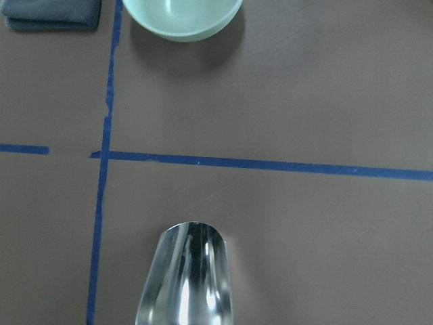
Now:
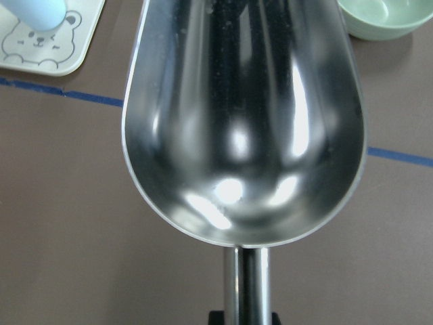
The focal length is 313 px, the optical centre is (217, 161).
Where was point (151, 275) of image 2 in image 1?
[19, 303]
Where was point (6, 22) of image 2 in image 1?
out of view
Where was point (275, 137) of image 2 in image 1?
out of view
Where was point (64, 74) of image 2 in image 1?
out of view
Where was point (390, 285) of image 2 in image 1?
[223, 291]
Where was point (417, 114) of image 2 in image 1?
[249, 115]
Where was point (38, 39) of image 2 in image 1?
out of view
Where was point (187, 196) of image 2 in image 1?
out of view
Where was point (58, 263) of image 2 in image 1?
out of view
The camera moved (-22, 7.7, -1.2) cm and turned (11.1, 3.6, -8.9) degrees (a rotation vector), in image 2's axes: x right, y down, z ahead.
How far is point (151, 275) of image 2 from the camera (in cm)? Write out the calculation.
Same point in image 1: (19, 303)
Lens distortion: small
Corrected for the turn = (19, 303) rotated by (-11.1, -3.6, 8.9) degrees = (-62, 352)
Disparity in x = -62 - 151 = -213 px
Pixels from centre = -62 - 217 = -279 px
Depth = (focal length * move right - pixels from centre * move ahead) / disparity = (313 * (-22) - (-279) * (-1.2)) / (-213) = (-6886 - 334.8) / (-213) = -7220.8 / (-213) = 33.9 cm
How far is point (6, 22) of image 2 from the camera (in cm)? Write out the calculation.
Same point in image 1: out of view, so can't triangulate
Estimated depth ~ 42.2 cm
